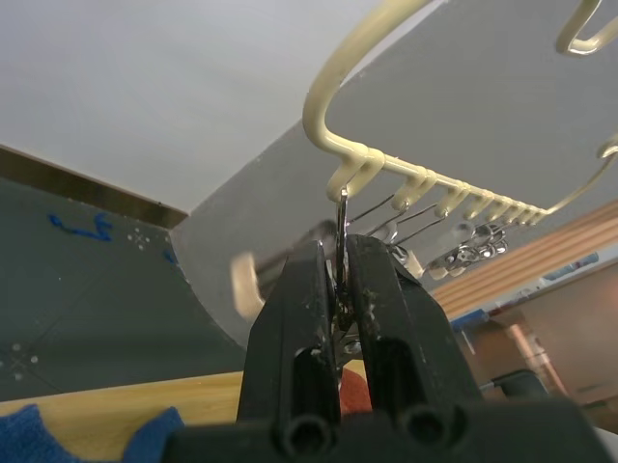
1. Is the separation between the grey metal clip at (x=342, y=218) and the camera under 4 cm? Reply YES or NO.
NO
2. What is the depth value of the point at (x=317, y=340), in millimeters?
Approximately 64 mm.
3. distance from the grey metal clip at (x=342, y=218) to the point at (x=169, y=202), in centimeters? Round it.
Best guess: 122 cm.
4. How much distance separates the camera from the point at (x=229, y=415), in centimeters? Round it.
It's roughly 32 cm from the lens.
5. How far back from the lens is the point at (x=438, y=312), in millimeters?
That's 70 mm.
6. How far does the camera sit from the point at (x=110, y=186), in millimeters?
1046 mm.
